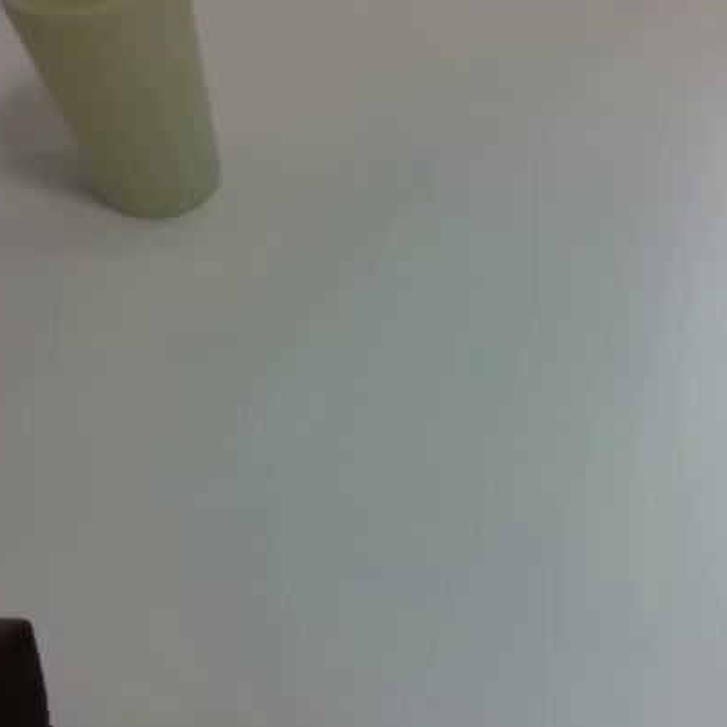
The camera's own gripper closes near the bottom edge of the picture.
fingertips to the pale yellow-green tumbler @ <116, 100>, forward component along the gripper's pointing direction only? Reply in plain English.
Moving straight along its axis, the tool tip reaches the level of the pale yellow-green tumbler @ <116, 100> after 35.9 cm.
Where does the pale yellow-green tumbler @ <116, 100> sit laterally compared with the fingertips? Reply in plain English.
The lateral shift required before the jaws line up with the pale yellow-green tumbler @ <116, 100> is 13.1 cm to the left.
